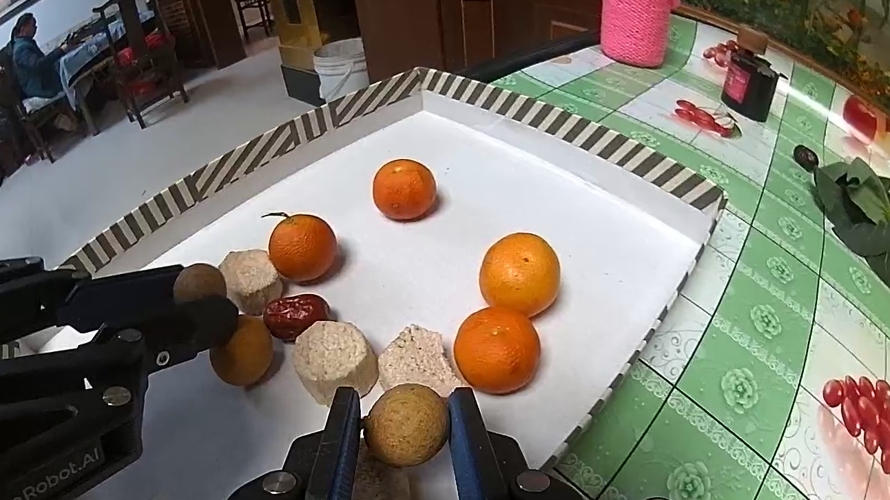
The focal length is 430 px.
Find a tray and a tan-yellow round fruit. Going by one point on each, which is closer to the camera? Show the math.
Tray: pixel (627, 219), depth ≈ 20.1 cm
Tan-yellow round fruit: pixel (406, 428), depth ≈ 11.0 cm
Compare the depths: 11.0 < 20.1
Answer: tan-yellow round fruit
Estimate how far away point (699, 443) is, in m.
0.12
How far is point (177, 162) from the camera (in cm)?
192.5
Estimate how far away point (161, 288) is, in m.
0.14
